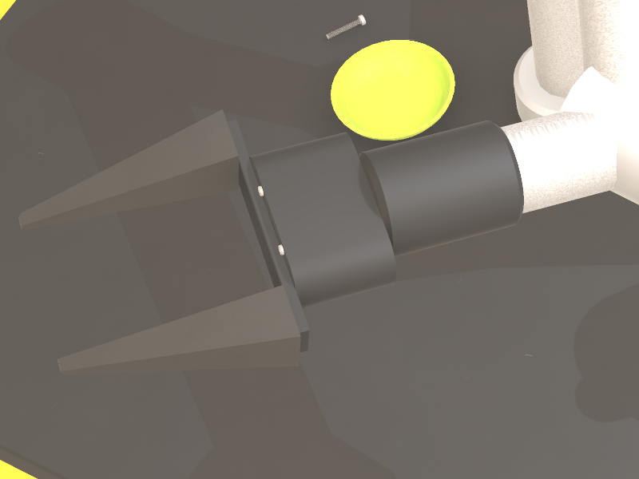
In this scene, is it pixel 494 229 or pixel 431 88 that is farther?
pixel 431 88

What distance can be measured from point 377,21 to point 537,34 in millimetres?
185

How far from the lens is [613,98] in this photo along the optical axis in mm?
920

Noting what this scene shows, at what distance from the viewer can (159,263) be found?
128.9 centimetres

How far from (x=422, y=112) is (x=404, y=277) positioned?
13.7 centimetres

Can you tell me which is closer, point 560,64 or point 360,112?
point 560,64

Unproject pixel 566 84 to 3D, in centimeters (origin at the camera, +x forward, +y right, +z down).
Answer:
(125.2, 16.7, -10.5)

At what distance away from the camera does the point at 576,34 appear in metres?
1.211

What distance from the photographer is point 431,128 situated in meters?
1.313

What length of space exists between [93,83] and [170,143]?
0.492 metres

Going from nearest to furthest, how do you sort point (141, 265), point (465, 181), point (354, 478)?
point (465, 181), point (354, 478), point (141, 265)

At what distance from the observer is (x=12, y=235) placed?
132.4cm

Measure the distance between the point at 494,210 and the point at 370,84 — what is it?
1.474 feet

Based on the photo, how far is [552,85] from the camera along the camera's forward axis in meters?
1.259

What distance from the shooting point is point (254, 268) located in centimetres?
127.3

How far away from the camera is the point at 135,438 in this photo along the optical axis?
121.4cm

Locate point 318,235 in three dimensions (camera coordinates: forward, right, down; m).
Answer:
(0.887, -0.001, -0.002)

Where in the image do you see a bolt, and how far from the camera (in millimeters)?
(347, 26), 1372 millimeters
